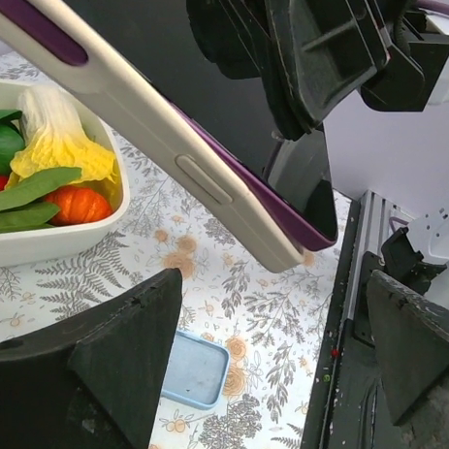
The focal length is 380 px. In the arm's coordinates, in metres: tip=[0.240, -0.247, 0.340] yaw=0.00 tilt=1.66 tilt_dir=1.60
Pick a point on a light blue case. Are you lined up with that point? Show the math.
Light blue case: pixel (199, 362)
Going straight down, the gripper lands at: (271, 279)
Offset right in the image: about 0.038 m, after correcting for the viewing angle (in raw pixels, the point is left of the landing spot)
Offset up in the image: about 0.120 m, after correcting for the viewing angle (in raw pixels, the point is below the landing spot)
Image right, in the arm's axes = (cos(yaw), sin(yaw)) = (cos(0.00), sin(0.00)) = (1.000, 0.000)
Image up, in the arm's axes = (-sin(yaw), cos(yaw)) = (0.000, 1.000)
Move = offset right * image right + offset up * image up = 0.038 * (1.000, 0.000) + 0.120 * (0.000, 1.000) = (0.038, 0.120) m
Target = tip + move = (0.240, -0.247) + (0.038, 0.120) = (0.278, -0.127) m
Distance to move = sqrt(0.038^2 + 0.120^2) = 0.126 m
Lined up (within 0.02 m)? 0.126 >= 0.02, so no
